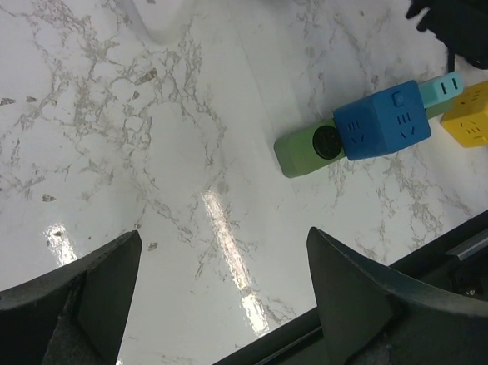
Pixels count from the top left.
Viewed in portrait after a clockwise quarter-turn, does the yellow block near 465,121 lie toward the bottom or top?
Bottom
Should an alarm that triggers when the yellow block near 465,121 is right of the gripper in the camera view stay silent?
No
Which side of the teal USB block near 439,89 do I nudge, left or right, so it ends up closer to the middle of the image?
Right
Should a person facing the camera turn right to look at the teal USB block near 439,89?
No
